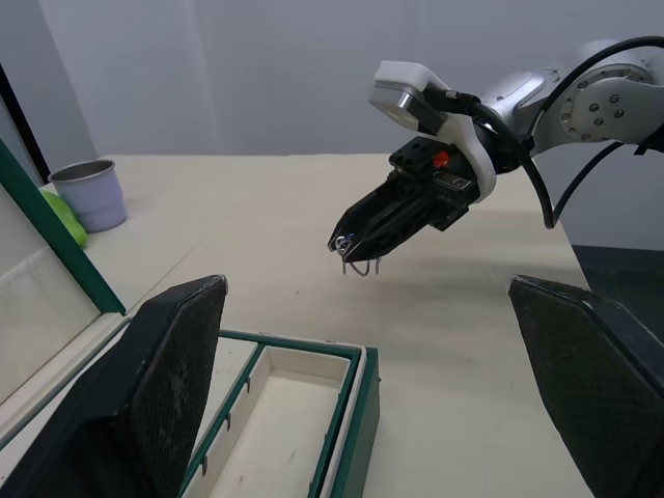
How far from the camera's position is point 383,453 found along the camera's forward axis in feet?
0.801

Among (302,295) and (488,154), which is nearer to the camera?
(488,154)

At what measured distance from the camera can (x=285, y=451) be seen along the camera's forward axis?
20.2cm

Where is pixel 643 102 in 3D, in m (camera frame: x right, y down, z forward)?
(0.196, -0.091, 0.258)

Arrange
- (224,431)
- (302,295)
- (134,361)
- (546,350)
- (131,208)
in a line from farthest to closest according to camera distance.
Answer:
(131,208) > (302,295) > (224,431) > (546,350) > (134,361)

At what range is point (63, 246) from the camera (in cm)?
26.6

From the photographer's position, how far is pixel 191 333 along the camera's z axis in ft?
0.253

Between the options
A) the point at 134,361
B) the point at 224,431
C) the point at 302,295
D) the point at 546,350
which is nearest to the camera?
the point at 134,361

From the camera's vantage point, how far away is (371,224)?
285 mm

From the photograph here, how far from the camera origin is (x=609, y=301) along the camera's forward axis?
0.074m

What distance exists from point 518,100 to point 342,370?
215 millimetres

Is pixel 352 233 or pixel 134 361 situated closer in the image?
pixel 134 361

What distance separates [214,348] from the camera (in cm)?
9.2

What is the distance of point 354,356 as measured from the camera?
23.1 cm

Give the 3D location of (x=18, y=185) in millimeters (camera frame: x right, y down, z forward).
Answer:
(-190, -37, 246)

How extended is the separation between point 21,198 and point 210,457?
19.4 cm

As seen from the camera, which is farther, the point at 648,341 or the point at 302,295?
the point at 302,295

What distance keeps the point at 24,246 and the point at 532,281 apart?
28.3 centimetres

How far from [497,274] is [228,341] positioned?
0.252 meters

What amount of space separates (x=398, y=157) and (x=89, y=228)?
438mm

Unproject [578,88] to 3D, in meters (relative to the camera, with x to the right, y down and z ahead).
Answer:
(0.159, -0.102, 0.265)

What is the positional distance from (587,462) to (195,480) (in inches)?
6.42

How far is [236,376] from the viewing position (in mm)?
225
